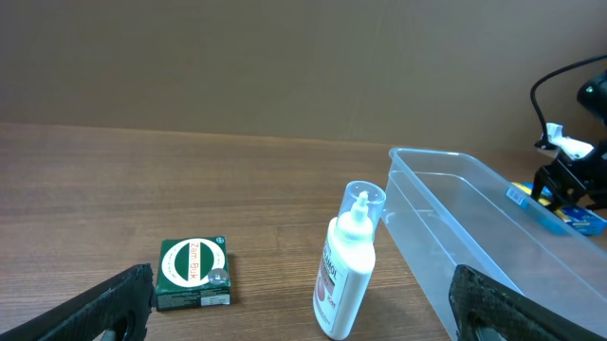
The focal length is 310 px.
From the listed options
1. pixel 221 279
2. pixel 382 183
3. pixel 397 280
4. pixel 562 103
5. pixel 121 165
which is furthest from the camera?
pixel 562 103

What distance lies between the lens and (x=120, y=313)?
0.078m

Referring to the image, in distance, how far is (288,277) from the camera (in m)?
0.319

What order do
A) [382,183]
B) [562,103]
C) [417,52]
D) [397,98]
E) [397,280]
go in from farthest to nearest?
[562,103]
[397,98]
[417,52]
[382,183]
[397,280]

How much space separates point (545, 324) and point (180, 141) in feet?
1.842

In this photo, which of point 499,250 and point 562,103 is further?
point 562,103

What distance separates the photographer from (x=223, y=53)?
51.5 cm

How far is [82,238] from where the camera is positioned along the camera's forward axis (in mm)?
323

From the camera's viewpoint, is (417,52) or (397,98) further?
(397,98)

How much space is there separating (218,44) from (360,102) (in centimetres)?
28.1

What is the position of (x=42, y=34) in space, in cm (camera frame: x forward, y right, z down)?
(45.8, -39.5, -20.6)

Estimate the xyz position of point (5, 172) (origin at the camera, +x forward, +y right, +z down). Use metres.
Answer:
(0.398, -0.391, 0.002)

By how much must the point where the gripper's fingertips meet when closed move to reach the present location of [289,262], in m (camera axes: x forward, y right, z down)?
(0.241, -0.016, 0.066)

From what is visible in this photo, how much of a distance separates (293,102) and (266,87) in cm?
5.9

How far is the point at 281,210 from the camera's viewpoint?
41.7cm

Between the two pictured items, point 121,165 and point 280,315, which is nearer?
point 280,315

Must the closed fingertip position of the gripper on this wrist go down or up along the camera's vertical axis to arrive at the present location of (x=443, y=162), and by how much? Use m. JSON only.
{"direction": "up", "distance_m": 0.046}

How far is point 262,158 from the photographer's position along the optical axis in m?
0.536

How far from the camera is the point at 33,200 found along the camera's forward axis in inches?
14.25

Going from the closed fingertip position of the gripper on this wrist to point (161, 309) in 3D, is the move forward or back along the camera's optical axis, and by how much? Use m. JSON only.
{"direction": "forward", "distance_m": 0.168}

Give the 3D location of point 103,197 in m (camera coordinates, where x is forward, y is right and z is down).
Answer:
(0.386, -0.254, 0.033)

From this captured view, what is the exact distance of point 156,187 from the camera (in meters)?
0.420

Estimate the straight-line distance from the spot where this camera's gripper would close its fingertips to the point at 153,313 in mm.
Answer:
228

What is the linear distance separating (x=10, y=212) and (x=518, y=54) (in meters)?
0.845

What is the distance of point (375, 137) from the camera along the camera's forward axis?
0.656 m

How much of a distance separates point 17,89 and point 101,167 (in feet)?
0.715

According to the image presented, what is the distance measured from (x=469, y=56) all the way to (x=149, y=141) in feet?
2.011
